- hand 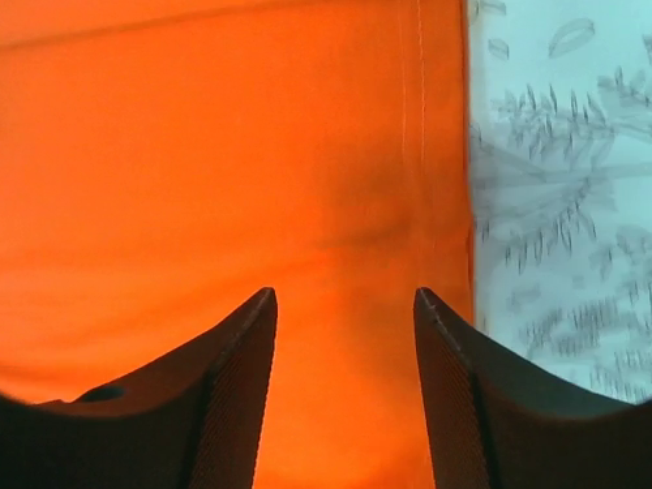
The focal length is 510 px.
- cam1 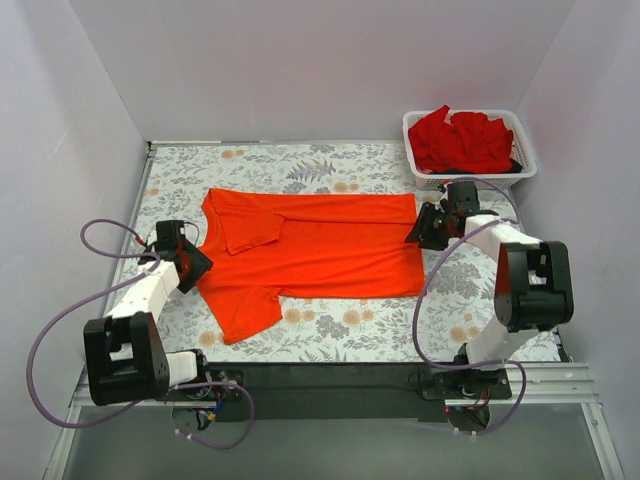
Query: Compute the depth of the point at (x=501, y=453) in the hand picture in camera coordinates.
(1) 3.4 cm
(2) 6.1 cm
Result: (2)
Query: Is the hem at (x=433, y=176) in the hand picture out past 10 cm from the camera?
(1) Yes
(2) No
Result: (1)
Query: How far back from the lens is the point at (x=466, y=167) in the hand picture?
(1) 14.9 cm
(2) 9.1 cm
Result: (1)
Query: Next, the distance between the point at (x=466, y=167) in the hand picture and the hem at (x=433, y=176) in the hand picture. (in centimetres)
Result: 1.0 cm
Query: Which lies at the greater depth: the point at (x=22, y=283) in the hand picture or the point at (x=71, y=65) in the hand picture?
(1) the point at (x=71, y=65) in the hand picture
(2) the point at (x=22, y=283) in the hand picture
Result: (2)
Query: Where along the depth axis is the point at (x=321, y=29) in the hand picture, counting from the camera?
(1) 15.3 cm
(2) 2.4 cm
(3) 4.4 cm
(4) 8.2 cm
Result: (1)
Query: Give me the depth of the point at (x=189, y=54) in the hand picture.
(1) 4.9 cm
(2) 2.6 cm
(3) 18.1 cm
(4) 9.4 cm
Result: (3)
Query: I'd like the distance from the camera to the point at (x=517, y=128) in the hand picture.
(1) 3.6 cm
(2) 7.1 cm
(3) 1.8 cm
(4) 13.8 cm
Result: (4)
